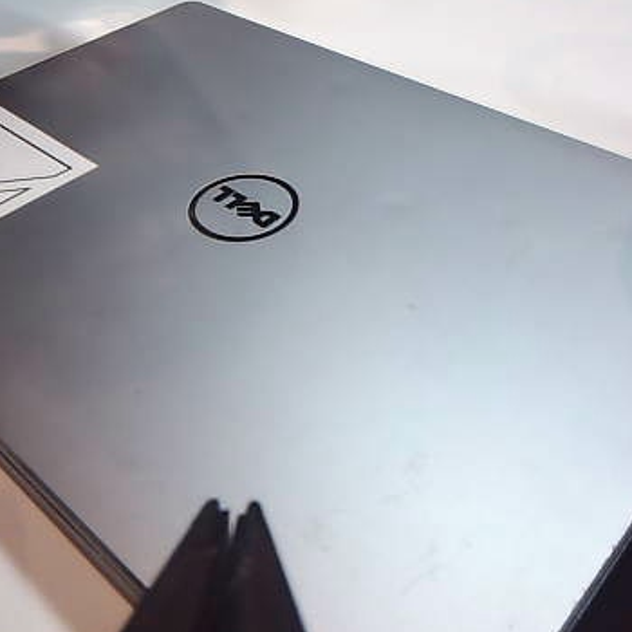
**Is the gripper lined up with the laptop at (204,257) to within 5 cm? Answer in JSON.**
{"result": false}

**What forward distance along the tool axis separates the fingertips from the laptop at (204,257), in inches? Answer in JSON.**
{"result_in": 6.4}

